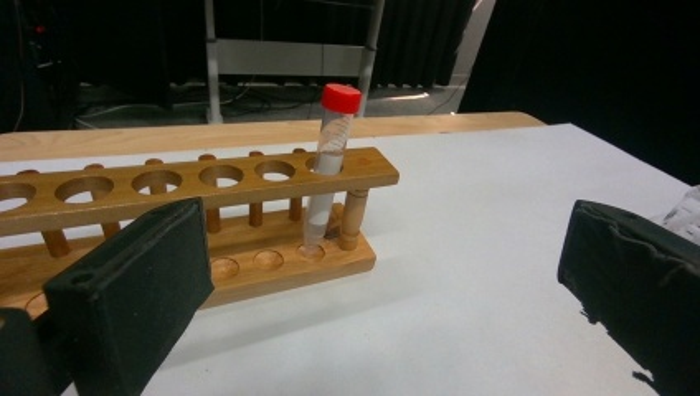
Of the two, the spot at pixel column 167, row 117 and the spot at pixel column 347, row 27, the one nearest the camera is the spot at pixel column 167, row 117.
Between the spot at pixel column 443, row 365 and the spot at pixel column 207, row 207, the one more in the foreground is the spot at pixel column 207, row 207.
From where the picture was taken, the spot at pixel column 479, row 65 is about 147 cm away.
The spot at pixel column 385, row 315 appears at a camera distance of 24 cm.
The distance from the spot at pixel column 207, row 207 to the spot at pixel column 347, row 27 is 216 cm.
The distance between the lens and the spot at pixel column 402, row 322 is 24 cm.
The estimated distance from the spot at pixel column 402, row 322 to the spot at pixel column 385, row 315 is 1 cm.
